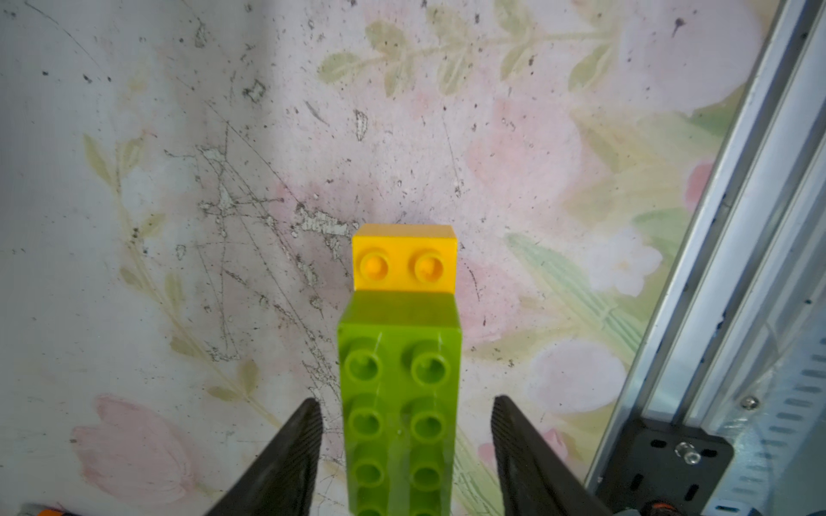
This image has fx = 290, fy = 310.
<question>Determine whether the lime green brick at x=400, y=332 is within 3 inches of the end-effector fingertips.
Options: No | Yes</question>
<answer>Yes</answer>
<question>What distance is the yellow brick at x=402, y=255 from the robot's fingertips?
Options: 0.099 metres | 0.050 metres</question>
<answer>0.050 metres</answer>
